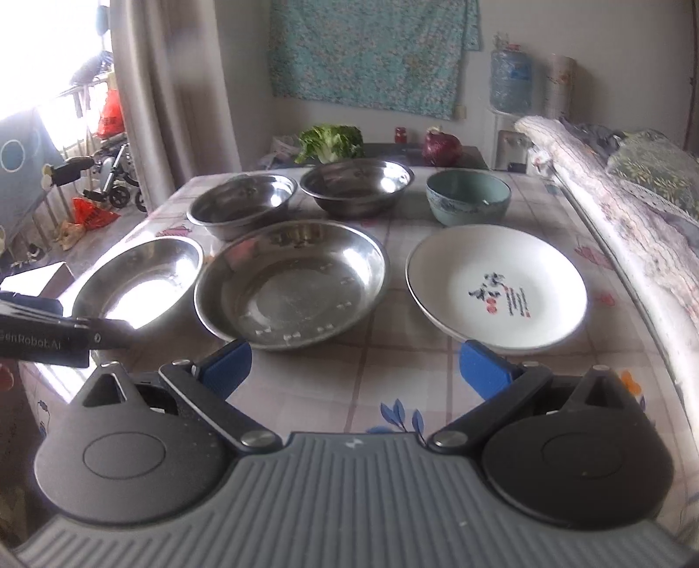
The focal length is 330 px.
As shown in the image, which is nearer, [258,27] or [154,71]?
[154,71]

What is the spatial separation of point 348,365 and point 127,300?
0.296 m

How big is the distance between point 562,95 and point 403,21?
1069 mm

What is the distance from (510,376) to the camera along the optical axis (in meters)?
0.086

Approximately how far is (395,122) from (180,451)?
219.9 cm

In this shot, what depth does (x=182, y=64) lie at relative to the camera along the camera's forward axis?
1388 mm

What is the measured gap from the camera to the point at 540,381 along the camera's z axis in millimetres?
73

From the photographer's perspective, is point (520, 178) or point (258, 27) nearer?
point (520, 178)

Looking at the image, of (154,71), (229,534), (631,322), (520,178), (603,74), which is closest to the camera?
(229,534)

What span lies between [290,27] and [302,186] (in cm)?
193.1

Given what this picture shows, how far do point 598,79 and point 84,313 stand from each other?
251.9 centimetres

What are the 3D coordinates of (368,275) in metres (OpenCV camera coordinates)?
(0.014, 0.008, 0.311)

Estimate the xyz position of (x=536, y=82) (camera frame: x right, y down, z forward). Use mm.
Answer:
(1118, -1132, 1539)

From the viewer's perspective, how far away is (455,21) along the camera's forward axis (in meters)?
1.501

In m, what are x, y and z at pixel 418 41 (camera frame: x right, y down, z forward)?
(0.393, -1.387, 1.635)

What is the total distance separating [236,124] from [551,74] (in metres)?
1.903

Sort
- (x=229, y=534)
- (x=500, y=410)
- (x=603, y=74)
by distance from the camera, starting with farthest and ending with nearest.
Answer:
1. (x=603, y=74)
2. (x=500, y=410)
3. (x=229, y=534)

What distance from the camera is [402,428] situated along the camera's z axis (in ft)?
0.681

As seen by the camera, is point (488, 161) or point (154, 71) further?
point (488, 161)

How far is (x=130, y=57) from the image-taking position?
1059 mm

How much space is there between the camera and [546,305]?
274mm

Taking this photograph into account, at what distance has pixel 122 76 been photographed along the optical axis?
1099mm

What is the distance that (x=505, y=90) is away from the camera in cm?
153.9
